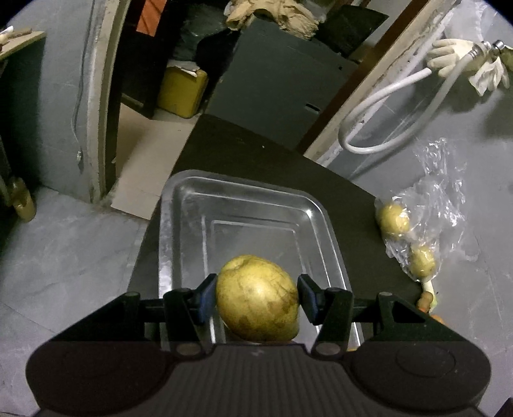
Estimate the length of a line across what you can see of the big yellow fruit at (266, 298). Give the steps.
True size: about 4.7 cm
Endpoints: (216, 298), (298, 298)
Size in pixels = 298 - 216 = 82 px
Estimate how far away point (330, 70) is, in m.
0.80
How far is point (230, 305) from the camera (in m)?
0.12
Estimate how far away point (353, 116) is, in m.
0.44
